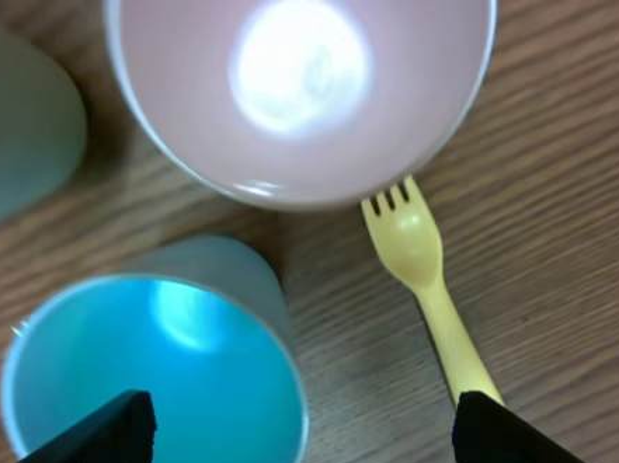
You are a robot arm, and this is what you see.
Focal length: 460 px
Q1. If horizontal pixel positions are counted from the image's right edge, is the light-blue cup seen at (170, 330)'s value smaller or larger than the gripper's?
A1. Larger.

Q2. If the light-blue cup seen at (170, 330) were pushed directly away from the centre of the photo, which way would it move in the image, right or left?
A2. Left.

